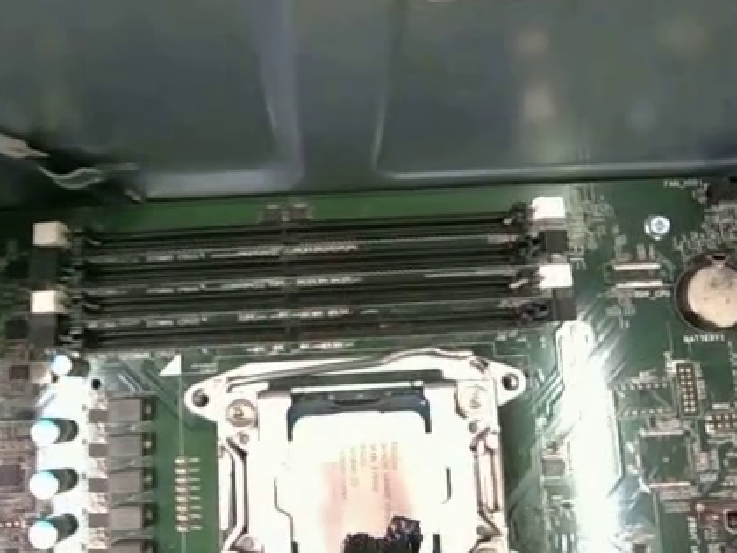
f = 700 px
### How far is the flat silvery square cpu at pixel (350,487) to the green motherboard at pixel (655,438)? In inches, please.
In the real scene, the flat silvery square cpu at pixel (350,487) and the green motherboard at pixel (655,438) are separated by 3.7 inches, point to point.

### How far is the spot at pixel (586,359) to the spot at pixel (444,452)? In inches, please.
In the real scene, the spot at pixel (586,359) and the spot at pixel (444,452) are separated by 2.1 inches, point to point.

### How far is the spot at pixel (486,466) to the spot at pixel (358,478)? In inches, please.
In the real scene, the spot at pixel (486,466) and the spot at pixel (358,478) are separated by 1.5 inches, point to point.

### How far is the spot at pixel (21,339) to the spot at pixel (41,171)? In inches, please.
In the real scene, the spot at pixel (21,339) and the spot at pixel (41,171) are separated by 2.1 inches, point to point.

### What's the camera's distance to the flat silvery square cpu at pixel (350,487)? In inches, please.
Relative to the camera, the flat silvery square cpu at pixel (350,487) sits at a depth of 7.9 inches.

